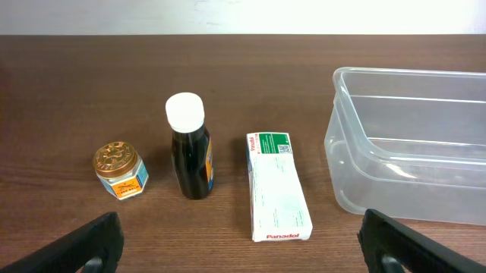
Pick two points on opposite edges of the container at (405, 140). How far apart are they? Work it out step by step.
Physical size ≈ 15.7 cm
Opposite edges: (403, 218), (409, 70)
Size in the image = √((409 - 403)² + (218 - 70)²) = 148 px
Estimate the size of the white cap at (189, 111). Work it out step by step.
Physical size ≈ 2.8 cm
Opposite edges: (167, 116), (202, 109)
Size in the image = √((202 - 167)² + (116 - 109)²) = 36 px
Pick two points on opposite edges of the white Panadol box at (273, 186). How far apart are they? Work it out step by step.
Physical size ≈ 4.9 cm
Opposite edges: (250, 188), (300, 184)
Size in the image = √((300 - 250)² + (188 - 184)²) = 50 px
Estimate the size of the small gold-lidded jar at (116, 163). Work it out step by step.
Physical size ≈ 5.8 cm
Opposite edges: (107, 144), (133, 195)
Size in the image = √((133 - 107)² + (195 - 144)²) = 57 px
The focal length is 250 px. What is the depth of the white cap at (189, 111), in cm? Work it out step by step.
Distance from the camera = focal length · physical size / size in the image = 250 · 2.8 / 36 = 19.4 cm
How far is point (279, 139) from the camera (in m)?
0.29
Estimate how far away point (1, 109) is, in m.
0.37
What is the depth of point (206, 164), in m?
0.23
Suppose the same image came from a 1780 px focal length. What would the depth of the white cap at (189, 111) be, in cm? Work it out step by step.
Distance from the camera = focal length · physical size / size in the image = 1780 · 2.8 / 36 = 138.4 cm
